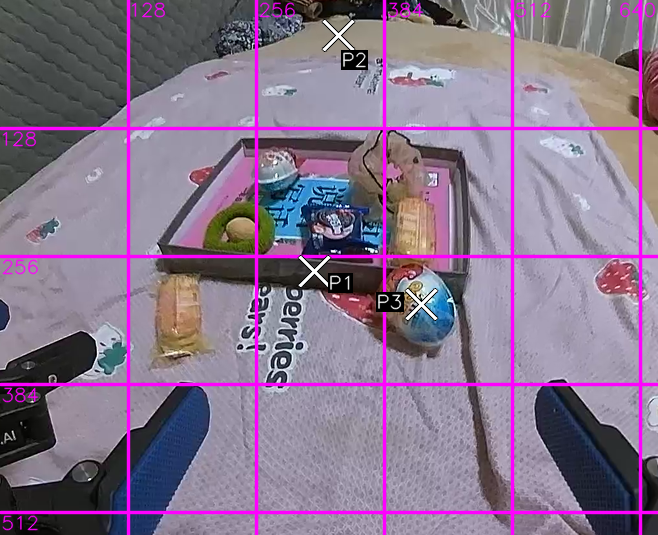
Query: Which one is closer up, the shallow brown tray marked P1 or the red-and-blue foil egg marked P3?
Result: The red-and-blue foil egg
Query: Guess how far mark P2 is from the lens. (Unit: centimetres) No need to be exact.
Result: 122 centimetres
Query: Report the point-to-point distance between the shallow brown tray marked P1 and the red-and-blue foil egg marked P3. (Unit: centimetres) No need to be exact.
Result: 11 centimetres
